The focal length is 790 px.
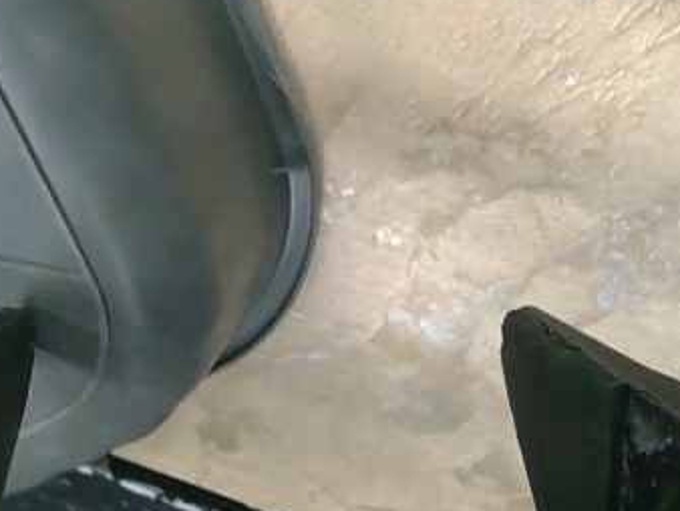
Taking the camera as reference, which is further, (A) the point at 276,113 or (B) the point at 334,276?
(B) the point at 334,276

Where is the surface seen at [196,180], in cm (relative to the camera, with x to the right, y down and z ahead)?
(-2.8, -1.5, 15.2)

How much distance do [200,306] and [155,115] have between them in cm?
3.9

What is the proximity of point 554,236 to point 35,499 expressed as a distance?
0.609 ft

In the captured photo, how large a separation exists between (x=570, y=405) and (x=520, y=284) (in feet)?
0.278

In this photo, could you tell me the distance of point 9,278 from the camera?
0.143 meters

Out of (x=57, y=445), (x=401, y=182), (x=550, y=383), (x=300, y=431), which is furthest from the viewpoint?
(x=300, y=431)

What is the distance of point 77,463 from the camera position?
17.4 cm

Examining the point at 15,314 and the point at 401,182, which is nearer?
the point at 15,314

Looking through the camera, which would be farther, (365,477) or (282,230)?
(365,477)

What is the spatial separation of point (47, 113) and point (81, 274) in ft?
0.100

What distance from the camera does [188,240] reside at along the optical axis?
150 millimetres

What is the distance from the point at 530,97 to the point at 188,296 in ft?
0.293

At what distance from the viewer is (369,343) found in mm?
217

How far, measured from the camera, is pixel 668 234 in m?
0.193

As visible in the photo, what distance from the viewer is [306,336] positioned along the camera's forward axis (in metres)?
0.218

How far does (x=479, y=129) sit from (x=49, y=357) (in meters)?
0.108

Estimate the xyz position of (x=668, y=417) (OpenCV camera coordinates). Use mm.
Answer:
(38, 19, 95)

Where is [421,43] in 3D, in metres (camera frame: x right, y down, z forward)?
(0.018, -0.048, 0.178)

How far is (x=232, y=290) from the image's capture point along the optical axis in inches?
6.67

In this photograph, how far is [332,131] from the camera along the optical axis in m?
0.190

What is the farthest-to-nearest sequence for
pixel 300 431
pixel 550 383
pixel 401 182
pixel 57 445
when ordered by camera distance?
pixel 300 431 → pixel 401 182 → pixel 57 445 → pixel 550 383

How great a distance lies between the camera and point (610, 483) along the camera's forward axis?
0.107m
